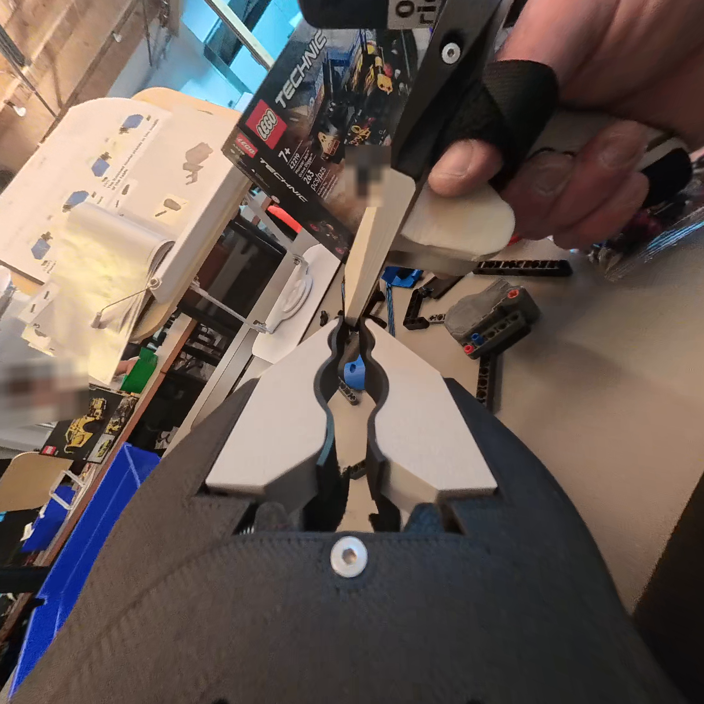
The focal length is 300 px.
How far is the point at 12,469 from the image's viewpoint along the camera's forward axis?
4.691 ft

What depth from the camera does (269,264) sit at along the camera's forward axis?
1.45 meters

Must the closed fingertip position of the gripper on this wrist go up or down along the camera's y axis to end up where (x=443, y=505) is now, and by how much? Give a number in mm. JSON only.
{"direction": "down", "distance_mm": 47}

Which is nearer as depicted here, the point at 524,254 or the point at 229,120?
the point at 524,254

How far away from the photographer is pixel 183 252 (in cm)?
33.9

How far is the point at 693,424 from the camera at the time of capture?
0.390 ft

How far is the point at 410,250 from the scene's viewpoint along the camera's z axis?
0.416 feet

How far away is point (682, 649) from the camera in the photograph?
0.09 meters

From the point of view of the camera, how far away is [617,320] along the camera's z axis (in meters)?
0.15

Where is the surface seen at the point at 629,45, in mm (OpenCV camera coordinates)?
(94, -104, 100)

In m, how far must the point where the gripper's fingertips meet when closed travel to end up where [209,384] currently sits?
0.58

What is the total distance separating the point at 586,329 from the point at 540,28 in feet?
0.44

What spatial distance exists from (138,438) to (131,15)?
7100 millimetres

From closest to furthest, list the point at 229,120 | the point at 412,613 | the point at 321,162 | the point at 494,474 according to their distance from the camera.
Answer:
the point at 412,613
the point at 494,474
the point at 321,162
the point at 229,120

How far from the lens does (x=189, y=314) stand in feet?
4.52

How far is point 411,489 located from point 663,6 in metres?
0.16

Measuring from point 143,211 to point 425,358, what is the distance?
387 mm

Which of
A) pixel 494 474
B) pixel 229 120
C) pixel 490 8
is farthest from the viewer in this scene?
pixel 229 120

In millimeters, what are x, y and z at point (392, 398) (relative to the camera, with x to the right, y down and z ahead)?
(12, 14, 87)

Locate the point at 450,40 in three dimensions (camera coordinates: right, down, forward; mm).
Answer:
(31, -100, 94)

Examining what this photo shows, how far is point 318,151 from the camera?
30.5cm

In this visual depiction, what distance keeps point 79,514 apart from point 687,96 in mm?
2297

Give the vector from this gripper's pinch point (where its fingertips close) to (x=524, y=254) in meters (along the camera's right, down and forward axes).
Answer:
(0.124, -0.055, 0.062)

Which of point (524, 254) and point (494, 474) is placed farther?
point (524, 254)

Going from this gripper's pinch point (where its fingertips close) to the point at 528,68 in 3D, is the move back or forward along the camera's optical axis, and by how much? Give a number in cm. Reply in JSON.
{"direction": "back", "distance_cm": 5.9}

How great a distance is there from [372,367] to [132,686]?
81mm

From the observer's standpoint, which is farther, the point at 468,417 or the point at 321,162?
the point at 321,162
